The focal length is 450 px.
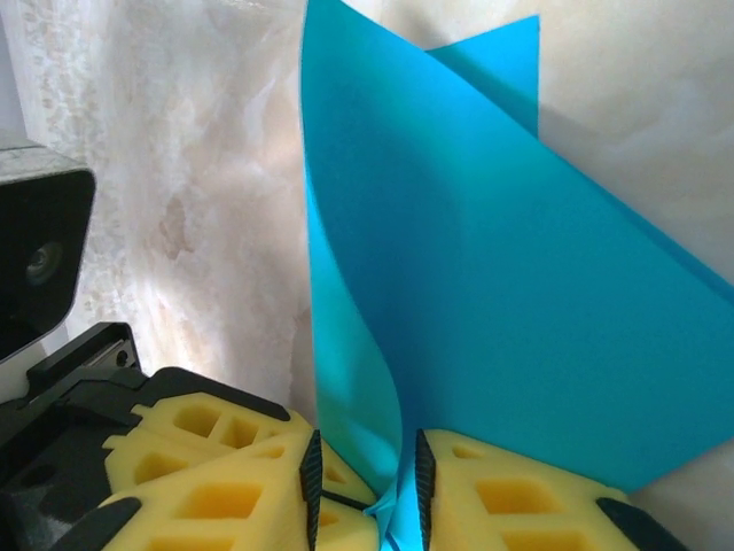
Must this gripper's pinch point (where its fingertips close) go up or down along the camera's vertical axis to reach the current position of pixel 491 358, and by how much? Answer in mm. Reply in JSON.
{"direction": "up", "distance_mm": 21}

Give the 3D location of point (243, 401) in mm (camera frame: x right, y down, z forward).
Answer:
(-34, 34, 125)

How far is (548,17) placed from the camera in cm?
6.7

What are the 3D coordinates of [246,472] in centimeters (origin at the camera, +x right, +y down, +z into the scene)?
(-1.9, 3.1, 7.2)

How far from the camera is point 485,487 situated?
0.231ft

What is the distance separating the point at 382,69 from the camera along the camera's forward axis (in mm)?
81

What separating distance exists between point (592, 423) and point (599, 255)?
27 mm

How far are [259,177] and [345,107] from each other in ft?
0.204

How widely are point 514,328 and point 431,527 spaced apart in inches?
1.40

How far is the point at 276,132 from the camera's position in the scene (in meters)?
0.129

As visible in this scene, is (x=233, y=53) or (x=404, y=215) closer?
(x=404, y=215)

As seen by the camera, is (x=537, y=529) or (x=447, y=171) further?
(x=447, y=171)

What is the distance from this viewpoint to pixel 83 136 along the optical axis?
0.327 metres

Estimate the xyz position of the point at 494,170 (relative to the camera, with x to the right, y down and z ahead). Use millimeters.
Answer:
(21, -18, 73)

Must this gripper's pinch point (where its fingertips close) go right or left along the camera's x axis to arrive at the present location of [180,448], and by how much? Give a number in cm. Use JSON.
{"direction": "left", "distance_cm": 4.4}

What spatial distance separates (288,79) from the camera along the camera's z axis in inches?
4.73

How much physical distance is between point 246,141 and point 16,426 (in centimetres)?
9.7

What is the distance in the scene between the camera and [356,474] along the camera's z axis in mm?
116

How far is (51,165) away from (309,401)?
9.1cm

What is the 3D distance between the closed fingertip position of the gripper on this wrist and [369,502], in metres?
0.024

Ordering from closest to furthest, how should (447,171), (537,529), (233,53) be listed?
(537,529), (447,171), (233,53)

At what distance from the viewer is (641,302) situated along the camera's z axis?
0.062 metres

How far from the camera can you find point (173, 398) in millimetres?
118

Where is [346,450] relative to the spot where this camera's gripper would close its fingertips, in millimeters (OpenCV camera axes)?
(-6, 8, 23)

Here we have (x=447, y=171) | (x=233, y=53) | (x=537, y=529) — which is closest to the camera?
(x=537, y=529)

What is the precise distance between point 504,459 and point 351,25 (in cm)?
8.1

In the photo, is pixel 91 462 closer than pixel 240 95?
Yes
